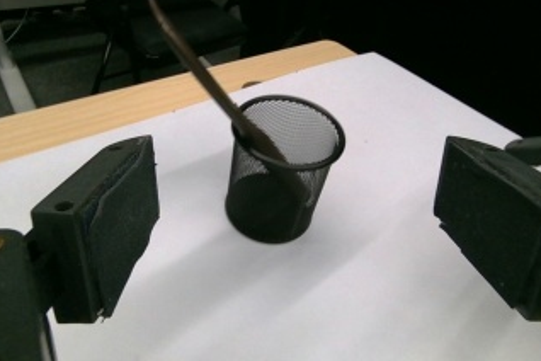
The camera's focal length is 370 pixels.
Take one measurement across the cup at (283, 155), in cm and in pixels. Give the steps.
Real span: about 12.9 cm
Opposite edges: (257, 240), (301, 99)
Span in pixels = sqrt((301 - 257)^2 + (240 - 99)^2) = 148 px
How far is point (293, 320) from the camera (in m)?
0.279
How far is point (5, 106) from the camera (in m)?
1.355
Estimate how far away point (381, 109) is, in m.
0.520
